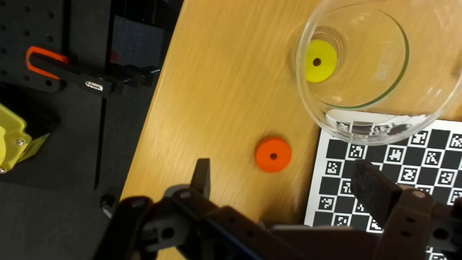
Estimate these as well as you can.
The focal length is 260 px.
(1) How far should the jaws open to grab the orange disc at [273, 152]? [inches]
Solution: 1.4 inches
(2) Nearer to camera: the yellow coin at [321, 53], or the checkered board at [419, 161]?
Solution: the yellow coin
(3) Depth of the orange disc at [273, 152] from the viewer? [inches]
Solution: 10.4 inches
